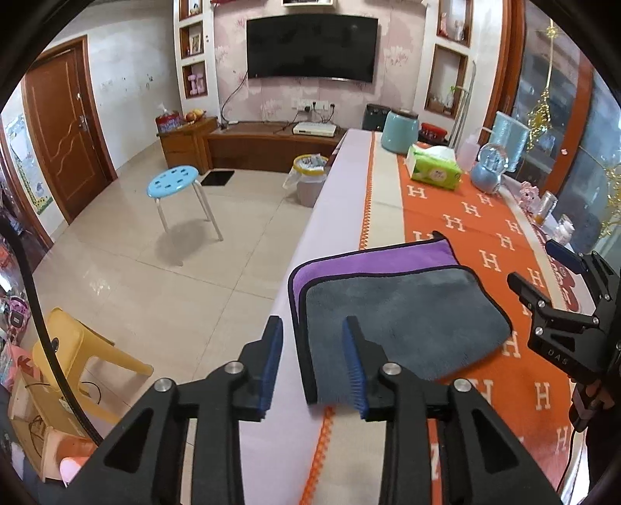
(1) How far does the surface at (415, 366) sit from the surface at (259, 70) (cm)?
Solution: 233.6 centimeters.
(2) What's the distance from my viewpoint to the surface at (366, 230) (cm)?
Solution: 39.9 centimeters.
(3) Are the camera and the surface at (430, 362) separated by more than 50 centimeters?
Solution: No.
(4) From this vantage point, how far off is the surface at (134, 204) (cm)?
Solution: 174.2 centimeters.
